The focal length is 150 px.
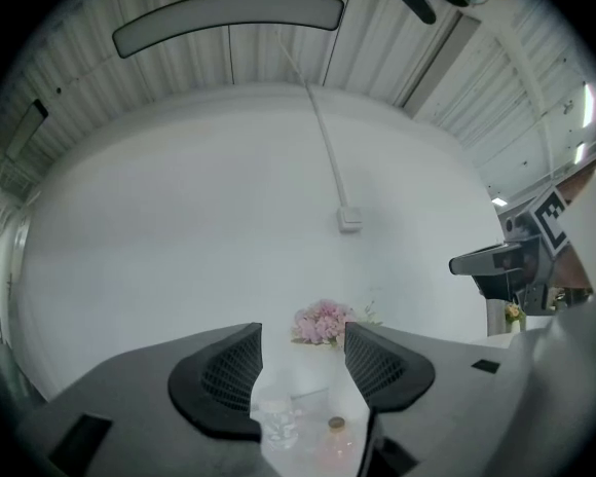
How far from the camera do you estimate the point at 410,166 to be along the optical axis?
78.2cm

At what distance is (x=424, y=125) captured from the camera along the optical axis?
3.569ft

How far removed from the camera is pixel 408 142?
882 millimetres

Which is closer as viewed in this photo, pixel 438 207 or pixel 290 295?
pixel 290 295

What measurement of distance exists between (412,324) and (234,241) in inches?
29.76

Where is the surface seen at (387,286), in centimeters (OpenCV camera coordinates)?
(34.3, 18.2, 52.4)

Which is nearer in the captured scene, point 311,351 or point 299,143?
point 311,351

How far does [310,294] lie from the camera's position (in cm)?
48.5

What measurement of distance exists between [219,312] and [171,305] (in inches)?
7.10

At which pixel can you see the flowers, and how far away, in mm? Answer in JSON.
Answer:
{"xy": [323, 321], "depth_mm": 283}

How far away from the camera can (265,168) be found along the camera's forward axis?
62.5 centimetres

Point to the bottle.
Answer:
(335, 437)

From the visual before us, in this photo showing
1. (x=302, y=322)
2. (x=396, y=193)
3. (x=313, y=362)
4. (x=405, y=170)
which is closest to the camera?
(x=302, y=322)

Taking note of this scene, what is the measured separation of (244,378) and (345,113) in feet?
4.192

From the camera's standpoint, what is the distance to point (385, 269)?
0.545 metres

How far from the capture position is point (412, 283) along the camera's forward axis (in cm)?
54.1

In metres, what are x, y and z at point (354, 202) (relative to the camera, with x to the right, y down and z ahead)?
(0.235, -0.156, 0.624)

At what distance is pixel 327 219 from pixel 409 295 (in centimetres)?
46.0

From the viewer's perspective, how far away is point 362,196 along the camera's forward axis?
0.639m
